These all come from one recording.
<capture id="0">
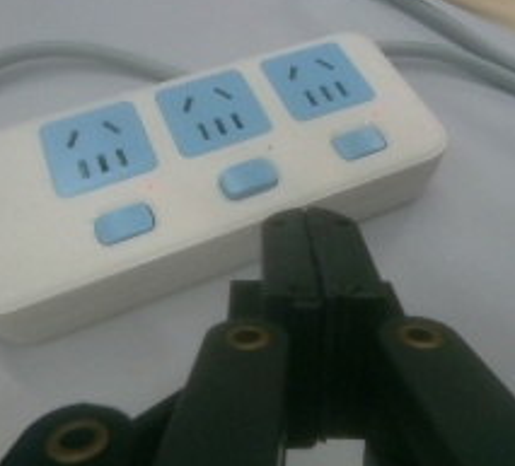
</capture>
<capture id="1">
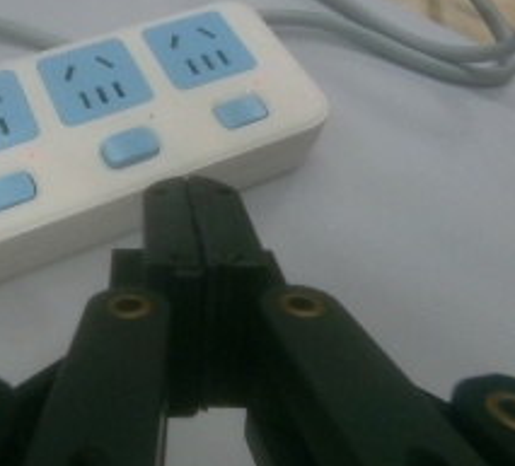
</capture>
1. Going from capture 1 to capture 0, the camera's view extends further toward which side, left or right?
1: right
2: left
2
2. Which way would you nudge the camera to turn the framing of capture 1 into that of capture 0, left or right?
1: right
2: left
2
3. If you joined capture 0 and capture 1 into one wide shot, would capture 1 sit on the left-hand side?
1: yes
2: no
2
